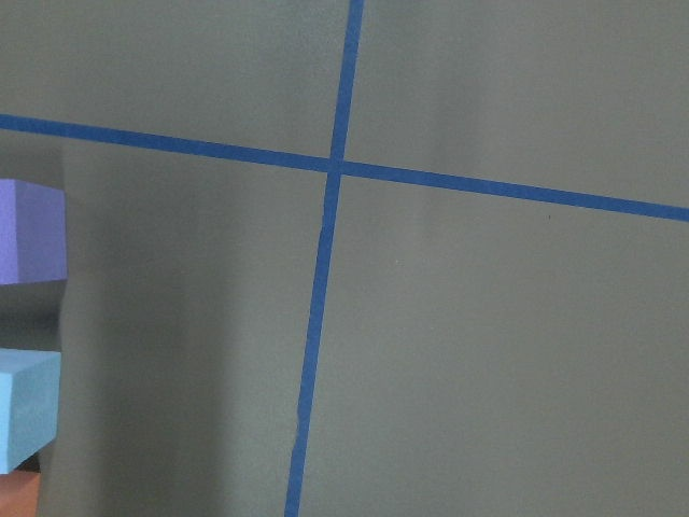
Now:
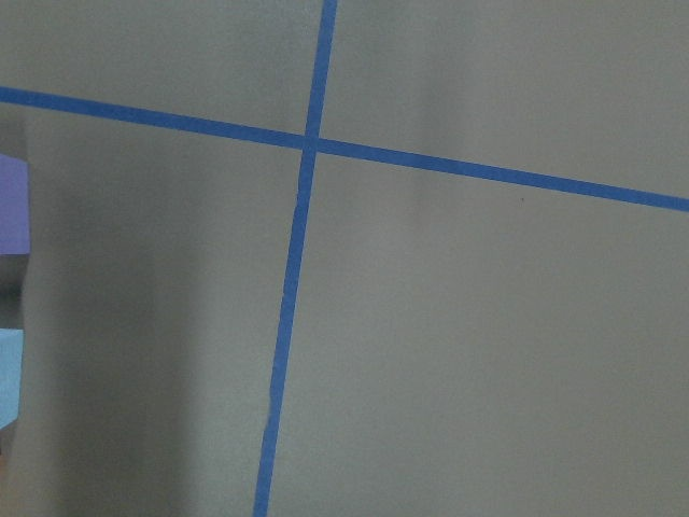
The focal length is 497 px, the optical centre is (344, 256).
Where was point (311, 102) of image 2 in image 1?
[335, 126]
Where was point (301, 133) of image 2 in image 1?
[327, 156]
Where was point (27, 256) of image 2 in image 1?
[64, 282]
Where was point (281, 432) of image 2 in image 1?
[309, 450]
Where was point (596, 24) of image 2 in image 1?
[620, 40]
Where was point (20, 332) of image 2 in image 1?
[58, 354]
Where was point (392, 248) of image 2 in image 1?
[417, 267]
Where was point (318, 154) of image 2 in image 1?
[343, 176]
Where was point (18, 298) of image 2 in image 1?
[57, 321]
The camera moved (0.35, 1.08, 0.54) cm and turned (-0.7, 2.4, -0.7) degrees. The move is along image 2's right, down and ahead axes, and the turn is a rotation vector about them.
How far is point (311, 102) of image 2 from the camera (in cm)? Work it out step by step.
In image 1: (335, 126)
Lens distortion: small
With the camera's turn undone = (335, 126) rotated by (0.7, -2.4, 0.7) degrees = (316, 119)
Shift in y = 119 − 102 = 17 px
Pixels from centre = 119 − 256 = -137 px
Depth = (focal length × move down − pixels from centre × move ahead) ÷ shift = (497 × 1.08 − (-137) × 0.54) ÷ 17 = (536.76 − (-73.98)) ÷ 17 = 610.74 ÷ 17 = 35.9 cm
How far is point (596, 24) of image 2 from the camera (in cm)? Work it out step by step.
In image 1: (620, 40)
Lens distortion: small
With the camera's turn undone = (620, 40) rotated by (0.7, -2.4, 0.7) degrees = (597, 41)
Shift in y = 41 − 24 = 17 px
Pixels from centre = 41 − 256 = -215 px
Depth = (focal length × move down − pixels from centre × move ahead) ÷ shift = (497 × 1.08 − (-215) × 0.54) ÷ 17 = (536.76 − (-116.1)) ÷ 17 = 652.86 ÷ 17 = 38.4 cm
